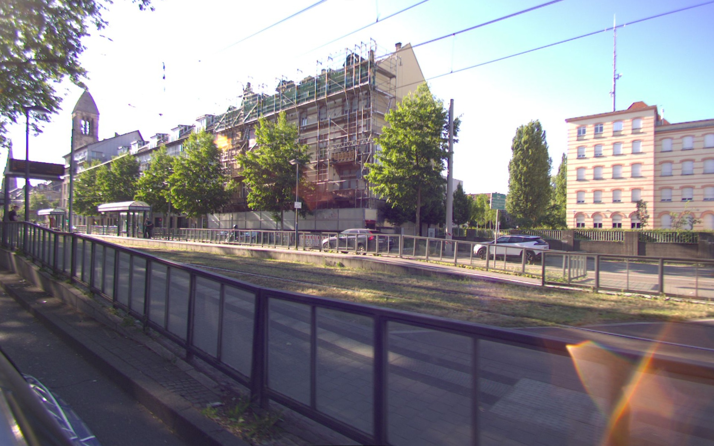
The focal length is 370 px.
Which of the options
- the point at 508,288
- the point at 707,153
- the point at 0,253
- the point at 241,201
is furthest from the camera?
the point at 707,153

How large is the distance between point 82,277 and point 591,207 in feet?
247

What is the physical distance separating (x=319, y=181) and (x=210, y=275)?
29.2m

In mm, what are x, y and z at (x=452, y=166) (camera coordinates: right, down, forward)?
(6933, -3690, 25453)

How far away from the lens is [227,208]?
167ft

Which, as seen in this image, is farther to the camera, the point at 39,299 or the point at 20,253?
the point at 20,253

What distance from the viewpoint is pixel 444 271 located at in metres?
11.6

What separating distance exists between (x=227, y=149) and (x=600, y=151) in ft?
204

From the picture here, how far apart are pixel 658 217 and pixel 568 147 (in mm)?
17628

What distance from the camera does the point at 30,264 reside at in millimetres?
9297

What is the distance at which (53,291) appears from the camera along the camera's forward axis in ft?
23.7

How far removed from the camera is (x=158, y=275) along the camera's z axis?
26.8ft

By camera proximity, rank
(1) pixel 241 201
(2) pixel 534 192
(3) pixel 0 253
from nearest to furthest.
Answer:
(3) pixel 0 253 → (1) pixel 241 201 → (2) pixel 534 192

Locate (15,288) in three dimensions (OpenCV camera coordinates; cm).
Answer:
(-766, 148, 845)

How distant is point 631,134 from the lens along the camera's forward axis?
61809 millimetres

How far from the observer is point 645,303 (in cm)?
761

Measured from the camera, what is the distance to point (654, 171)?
198ft

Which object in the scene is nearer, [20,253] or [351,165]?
[20,253]

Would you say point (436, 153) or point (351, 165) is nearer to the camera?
point (436, 153)

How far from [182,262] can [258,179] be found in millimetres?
19538

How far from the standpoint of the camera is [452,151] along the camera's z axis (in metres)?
25.5

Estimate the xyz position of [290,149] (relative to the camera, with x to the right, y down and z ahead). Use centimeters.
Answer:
(-588, -683, 3614)

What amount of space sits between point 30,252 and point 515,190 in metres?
77.9
